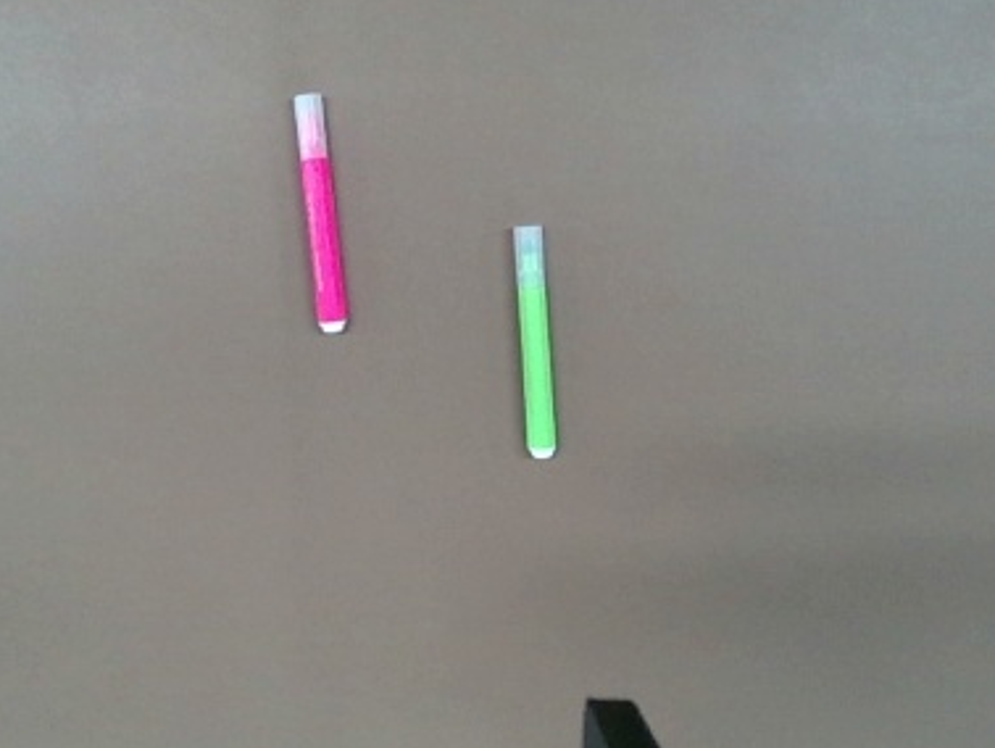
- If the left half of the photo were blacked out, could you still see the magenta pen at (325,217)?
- No
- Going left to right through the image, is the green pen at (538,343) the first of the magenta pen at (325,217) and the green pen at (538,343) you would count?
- No
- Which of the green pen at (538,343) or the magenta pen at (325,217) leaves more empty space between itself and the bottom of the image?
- The magenta pen
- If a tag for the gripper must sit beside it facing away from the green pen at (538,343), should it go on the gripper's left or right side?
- Left
